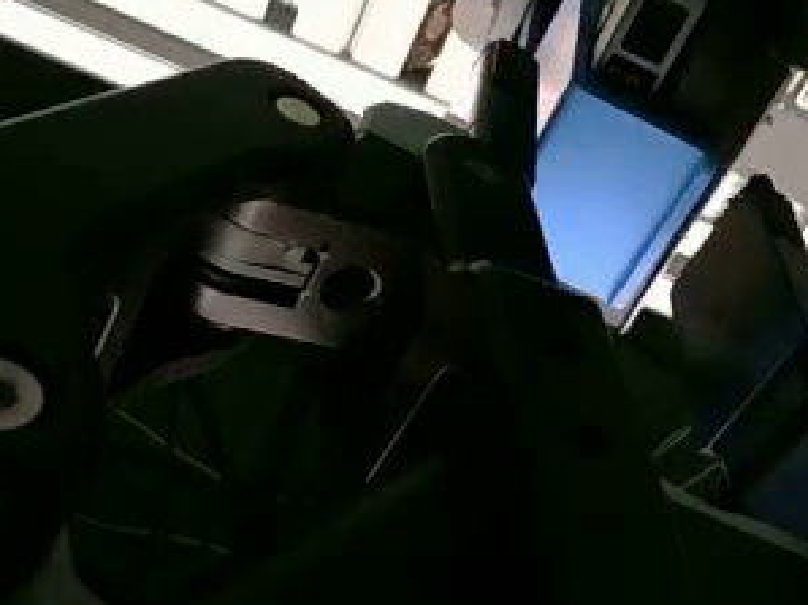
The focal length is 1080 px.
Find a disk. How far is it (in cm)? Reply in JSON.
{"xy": [624, 221], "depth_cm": 14.0}
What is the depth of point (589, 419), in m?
0.085
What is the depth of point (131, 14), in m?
0.296
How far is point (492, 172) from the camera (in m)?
0.118
